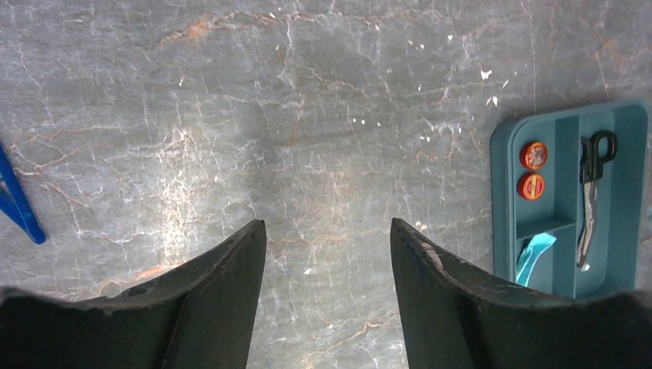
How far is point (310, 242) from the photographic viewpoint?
0.904 ft

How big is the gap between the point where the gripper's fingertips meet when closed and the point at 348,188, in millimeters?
127

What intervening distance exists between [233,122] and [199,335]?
19.2cm

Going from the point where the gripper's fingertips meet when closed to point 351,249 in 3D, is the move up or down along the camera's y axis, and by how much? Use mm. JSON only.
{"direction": "down", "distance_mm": 36}

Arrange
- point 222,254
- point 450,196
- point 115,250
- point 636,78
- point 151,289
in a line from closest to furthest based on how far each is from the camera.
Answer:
point 151,289
point 222,254
point 115,250
point 450,196
point 636,78

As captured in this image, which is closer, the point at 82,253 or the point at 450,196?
the point at 82,253

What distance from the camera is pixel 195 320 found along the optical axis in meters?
0.071

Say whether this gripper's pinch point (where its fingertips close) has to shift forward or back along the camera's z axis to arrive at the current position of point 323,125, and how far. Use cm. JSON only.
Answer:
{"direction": "forward", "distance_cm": 11.0}

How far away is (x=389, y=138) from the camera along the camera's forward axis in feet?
0.902

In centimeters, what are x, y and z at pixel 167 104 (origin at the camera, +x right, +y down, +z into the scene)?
(-11.3, -5.6, 23.0)

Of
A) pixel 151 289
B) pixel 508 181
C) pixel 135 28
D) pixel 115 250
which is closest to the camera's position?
pixel 151 289

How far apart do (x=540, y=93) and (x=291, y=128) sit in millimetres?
231

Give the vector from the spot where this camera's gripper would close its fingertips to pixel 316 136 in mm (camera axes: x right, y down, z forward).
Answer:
(-10, -57, 110)

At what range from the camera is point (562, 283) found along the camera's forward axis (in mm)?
341

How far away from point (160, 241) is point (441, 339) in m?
0.227

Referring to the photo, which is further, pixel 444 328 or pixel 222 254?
pixel 222 254

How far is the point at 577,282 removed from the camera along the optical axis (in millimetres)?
360

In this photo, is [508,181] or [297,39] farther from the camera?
[508,181]

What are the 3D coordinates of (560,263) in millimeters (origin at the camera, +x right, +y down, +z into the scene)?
(235, 79, 337)

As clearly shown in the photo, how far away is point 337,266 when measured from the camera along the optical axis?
286 mm

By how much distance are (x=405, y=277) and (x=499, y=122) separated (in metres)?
0.238

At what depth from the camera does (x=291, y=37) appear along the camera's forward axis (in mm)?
241

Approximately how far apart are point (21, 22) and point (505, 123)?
35.6 centimetres

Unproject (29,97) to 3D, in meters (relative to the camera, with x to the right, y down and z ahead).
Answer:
(-0.192, -0.056, 0.209)

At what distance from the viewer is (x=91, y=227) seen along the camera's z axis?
0.233 m

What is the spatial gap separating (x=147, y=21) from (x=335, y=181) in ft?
0.563

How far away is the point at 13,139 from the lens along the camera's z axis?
21.1cm
